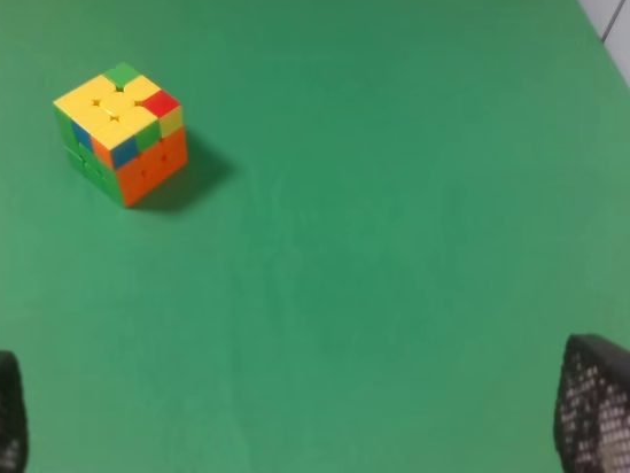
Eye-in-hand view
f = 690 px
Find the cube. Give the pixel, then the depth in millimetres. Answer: [121, 146], 403 millimeters
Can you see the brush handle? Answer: No.
